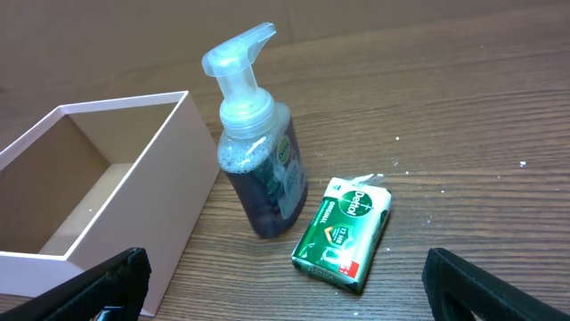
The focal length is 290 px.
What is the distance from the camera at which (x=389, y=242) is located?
24.2 centimetres

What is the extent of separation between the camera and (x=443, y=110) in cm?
34.5

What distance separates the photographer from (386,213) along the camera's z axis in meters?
0.241

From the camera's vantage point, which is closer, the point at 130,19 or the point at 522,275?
the point at 522,275

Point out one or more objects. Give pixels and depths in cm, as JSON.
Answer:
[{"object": "green soap pack", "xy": [343, 234], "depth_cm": 22.6}, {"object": "soap pump bottle", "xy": [258, 152], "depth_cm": 21.2}]

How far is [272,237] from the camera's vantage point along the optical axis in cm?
27.1

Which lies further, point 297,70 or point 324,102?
point 297,70

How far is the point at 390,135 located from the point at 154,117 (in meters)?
0.274

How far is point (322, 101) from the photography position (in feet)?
1.365

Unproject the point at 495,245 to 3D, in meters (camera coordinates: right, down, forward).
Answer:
(0.165, 0.067, 0.221)

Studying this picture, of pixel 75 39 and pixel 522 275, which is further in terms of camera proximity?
pixel 75 39

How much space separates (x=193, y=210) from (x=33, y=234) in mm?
187

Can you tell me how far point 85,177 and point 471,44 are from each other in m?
0.587

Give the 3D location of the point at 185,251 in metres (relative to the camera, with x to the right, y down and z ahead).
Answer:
(-0.095, 0.090, 0.282)

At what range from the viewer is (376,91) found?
40.4 cm

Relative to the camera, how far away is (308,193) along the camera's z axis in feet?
0.985

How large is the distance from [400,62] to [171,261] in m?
0.414

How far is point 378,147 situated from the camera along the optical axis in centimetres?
32.5
